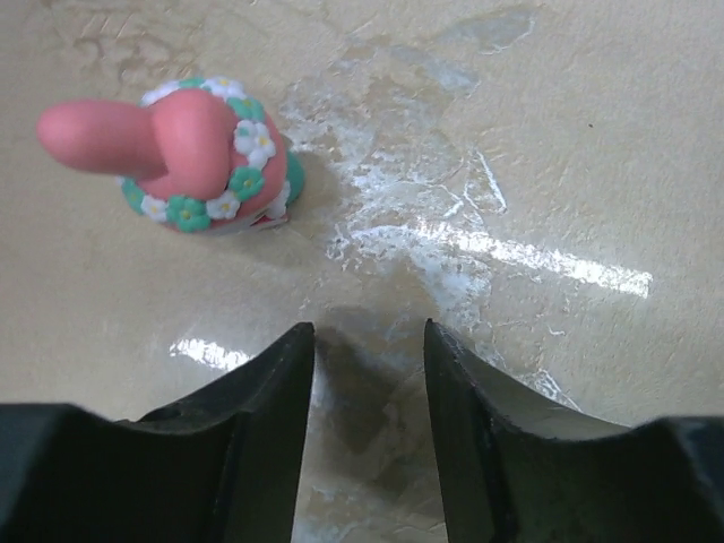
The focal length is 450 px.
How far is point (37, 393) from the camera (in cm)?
17.1
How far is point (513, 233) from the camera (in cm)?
15.0
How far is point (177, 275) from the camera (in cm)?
16.4
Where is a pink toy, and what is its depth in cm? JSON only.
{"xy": [197, 155], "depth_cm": 10.0}
